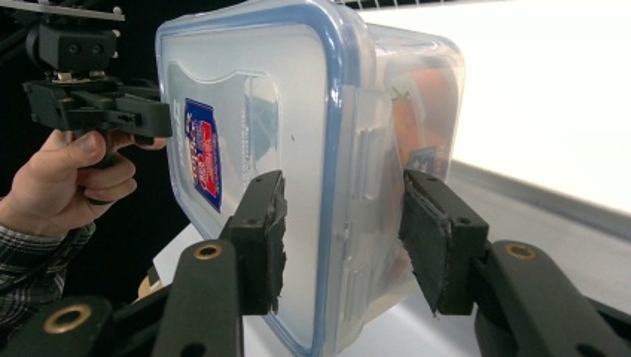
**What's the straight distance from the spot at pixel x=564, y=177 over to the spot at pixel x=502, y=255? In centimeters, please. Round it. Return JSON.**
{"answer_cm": 33}

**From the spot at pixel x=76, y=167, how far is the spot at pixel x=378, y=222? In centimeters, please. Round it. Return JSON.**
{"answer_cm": 25}

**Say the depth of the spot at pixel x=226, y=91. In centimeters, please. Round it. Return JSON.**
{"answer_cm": 16}

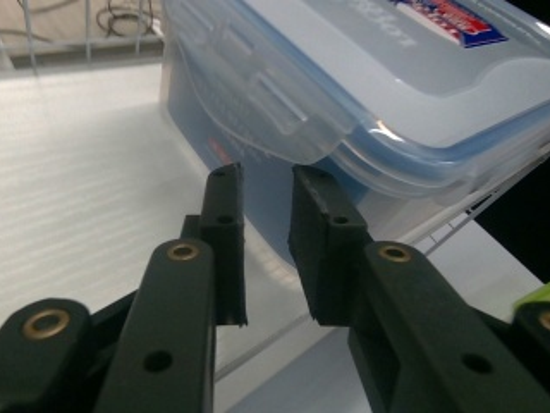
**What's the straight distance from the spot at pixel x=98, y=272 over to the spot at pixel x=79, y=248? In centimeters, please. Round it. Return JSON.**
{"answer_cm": 3}

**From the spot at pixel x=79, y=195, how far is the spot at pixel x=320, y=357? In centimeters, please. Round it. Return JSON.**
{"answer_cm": 27}

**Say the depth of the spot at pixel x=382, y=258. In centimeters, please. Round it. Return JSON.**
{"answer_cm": 8}

